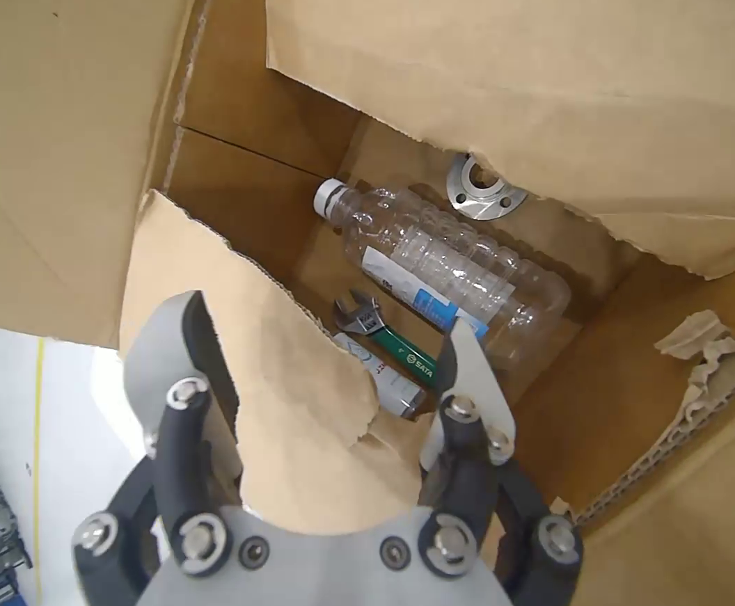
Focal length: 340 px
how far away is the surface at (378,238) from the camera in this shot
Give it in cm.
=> Approximately 22.8 centimeters.
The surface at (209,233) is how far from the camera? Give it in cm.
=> 14.5 centimeters from the camera.
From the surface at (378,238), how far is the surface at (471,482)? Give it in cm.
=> That's roughly 17.7 centimeters.
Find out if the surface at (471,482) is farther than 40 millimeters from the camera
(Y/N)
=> Y
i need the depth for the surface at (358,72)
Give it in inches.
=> 6.0 inches.
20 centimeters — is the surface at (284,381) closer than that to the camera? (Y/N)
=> Y
